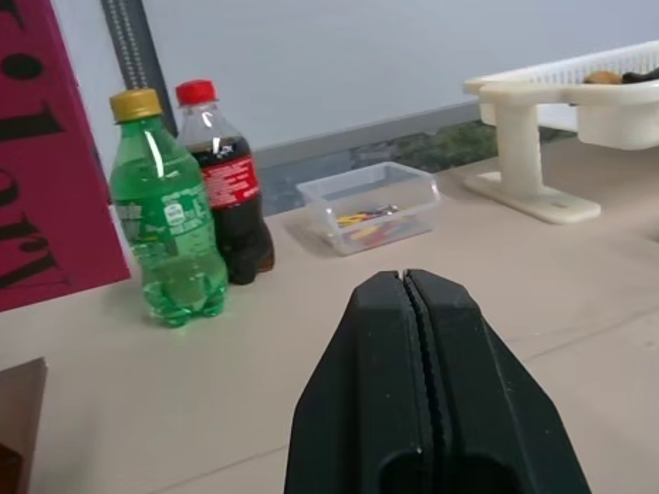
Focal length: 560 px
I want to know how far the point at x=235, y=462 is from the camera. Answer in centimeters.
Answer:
23.6 cm.
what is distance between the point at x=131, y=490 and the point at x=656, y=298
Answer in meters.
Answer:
0.272 m.
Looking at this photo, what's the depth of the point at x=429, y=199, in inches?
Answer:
18.7 in.
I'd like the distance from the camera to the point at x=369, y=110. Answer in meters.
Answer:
0.784 m.
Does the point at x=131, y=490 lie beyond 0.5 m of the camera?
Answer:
No.
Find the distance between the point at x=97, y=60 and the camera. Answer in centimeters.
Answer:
67.8 cm.
